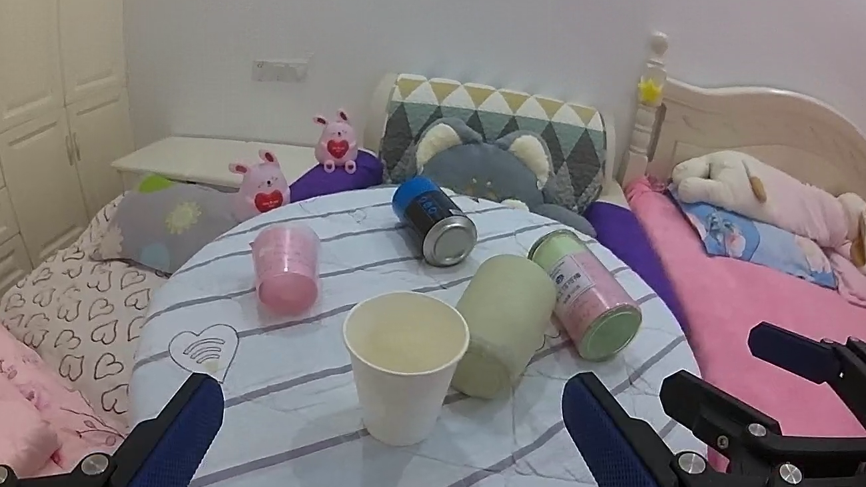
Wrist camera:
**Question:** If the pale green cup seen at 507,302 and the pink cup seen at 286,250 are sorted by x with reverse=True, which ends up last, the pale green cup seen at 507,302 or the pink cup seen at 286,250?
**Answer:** The pink cup

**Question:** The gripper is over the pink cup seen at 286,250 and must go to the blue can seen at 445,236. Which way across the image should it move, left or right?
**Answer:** Right

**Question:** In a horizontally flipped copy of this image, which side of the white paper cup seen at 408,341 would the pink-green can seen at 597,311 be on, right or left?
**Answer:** Left

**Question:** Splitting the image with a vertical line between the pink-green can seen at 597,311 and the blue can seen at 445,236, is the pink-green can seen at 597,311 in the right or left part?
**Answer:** Right

